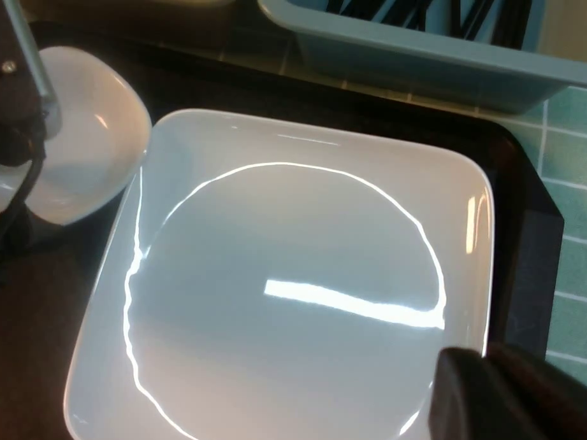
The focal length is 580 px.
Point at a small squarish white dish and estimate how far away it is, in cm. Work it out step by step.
Pixel: (295, 277)
Opposite edges: (99, 274), (486, 335)
Apparent span = √((486 − 99)² + (335 − 274)²) = 392 px
Physical span ≈ 24.3 cm
Depth = focal length × physical span / apparent span = 580 × 24.3 / 392 = 36.0 cm
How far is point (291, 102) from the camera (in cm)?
41.4
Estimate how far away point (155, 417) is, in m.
0.348
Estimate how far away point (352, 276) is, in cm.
37.0
